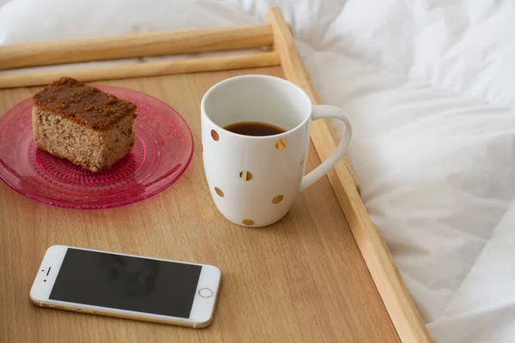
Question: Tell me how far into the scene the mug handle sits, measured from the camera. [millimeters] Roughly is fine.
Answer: 738

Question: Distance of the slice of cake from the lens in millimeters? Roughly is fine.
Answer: 761

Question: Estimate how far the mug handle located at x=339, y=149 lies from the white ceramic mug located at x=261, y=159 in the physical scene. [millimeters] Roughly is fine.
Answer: 75

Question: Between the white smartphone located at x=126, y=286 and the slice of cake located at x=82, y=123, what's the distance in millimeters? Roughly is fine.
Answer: 148

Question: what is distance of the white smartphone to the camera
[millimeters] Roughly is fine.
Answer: 690

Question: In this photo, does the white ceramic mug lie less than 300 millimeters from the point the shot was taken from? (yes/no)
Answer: no

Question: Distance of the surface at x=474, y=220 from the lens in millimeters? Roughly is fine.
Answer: 786

